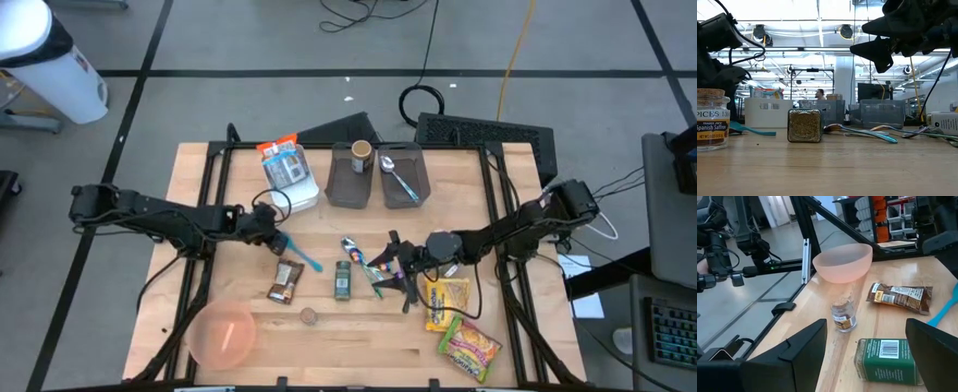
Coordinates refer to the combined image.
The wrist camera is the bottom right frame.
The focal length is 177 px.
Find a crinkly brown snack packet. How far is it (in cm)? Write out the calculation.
Location: (900, 297)
Endpoints: (868, 294), (930, 301)
Apparent size = √((930 - 868)² + (301 - 294)²) = 62 px
Physical size ≈ 12.3 cm
Distance from the camera = focal length · physical size / apparent size = 177 · 12.3 / 62 = 35.1 cm
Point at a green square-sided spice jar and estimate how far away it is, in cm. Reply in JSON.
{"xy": [885, 358], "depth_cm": 21.1}
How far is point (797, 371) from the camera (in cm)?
6.2
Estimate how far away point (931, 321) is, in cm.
30.1
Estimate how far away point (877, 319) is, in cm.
33.7
